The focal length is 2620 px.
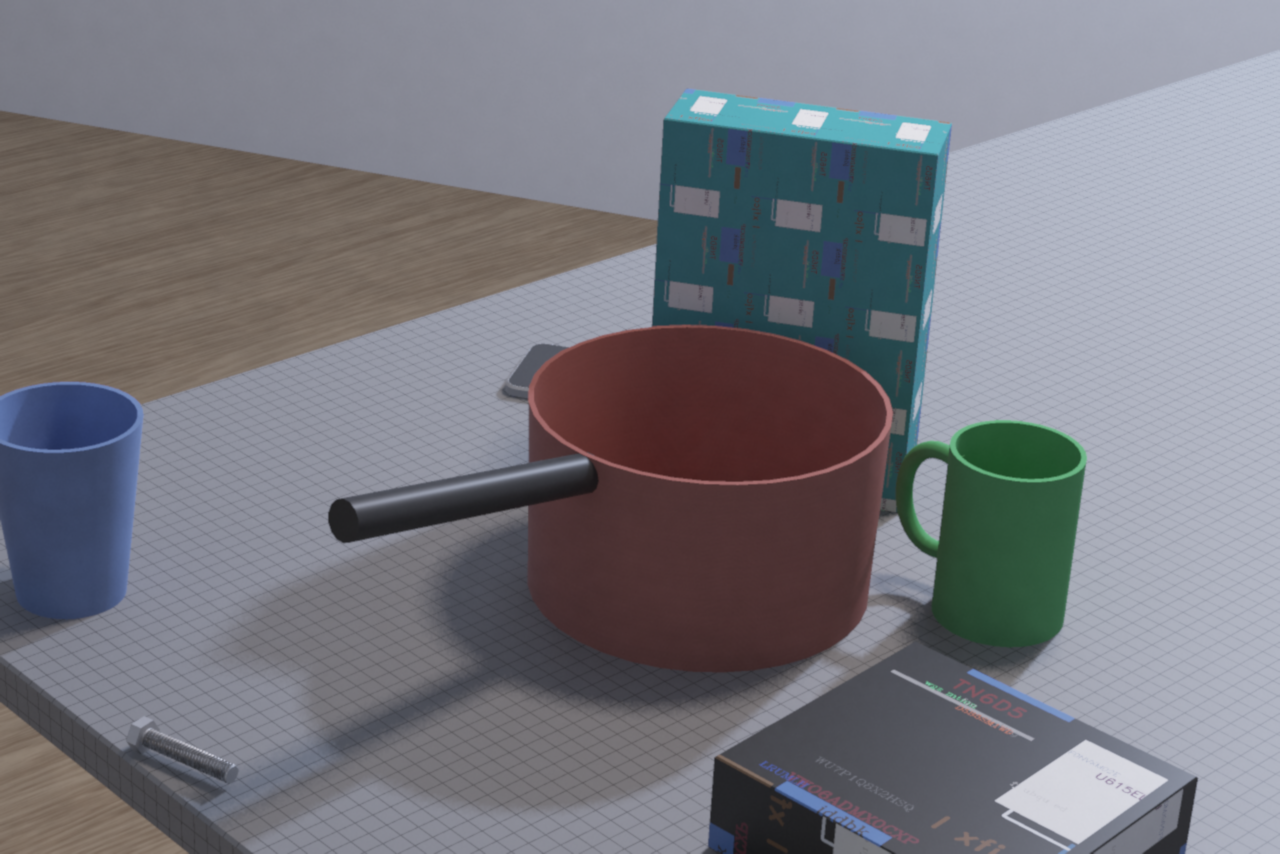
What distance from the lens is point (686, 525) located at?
1.36m

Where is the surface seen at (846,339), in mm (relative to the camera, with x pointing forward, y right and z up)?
(1532, 121, 51)

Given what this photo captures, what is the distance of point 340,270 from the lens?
381.4cm

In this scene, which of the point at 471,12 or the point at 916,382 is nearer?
the point at 916,382

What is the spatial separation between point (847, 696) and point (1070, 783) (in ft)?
0.40

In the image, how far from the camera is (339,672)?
1.38 m

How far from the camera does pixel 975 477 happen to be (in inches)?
55.24

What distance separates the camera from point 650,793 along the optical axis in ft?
4.25

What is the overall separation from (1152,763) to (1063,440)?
0.25 metres

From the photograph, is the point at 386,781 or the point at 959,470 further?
the point at 959,470

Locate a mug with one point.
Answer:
(1000, 529)

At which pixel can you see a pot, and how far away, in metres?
(678, 536), 1.361 metres

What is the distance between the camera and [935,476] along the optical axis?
1.62m

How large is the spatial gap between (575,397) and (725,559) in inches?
7.07

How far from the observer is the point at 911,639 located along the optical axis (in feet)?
4.72

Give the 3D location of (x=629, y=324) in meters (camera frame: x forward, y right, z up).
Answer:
(1.802, -0.007, 0.071)

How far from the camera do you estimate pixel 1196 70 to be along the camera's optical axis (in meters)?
3.69

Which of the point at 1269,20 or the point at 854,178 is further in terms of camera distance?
the point at 1269,20

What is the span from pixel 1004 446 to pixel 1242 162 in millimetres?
787
